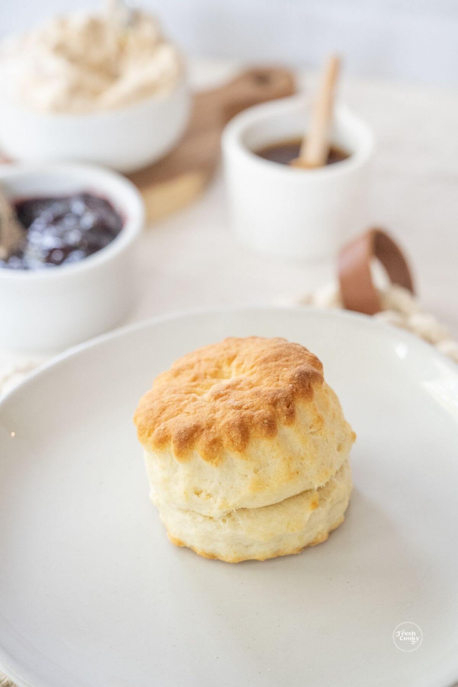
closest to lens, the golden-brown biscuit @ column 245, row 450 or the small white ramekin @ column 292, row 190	The golden-brown biscuit.
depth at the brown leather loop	41.1cm.
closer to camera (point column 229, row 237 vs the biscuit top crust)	The biscuit top crust.
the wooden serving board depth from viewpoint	54.9cm.
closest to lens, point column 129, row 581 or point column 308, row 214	Point column 129, row 581.
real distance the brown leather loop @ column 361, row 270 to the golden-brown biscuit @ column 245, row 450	11.7cm.
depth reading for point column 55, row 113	47.6cm.
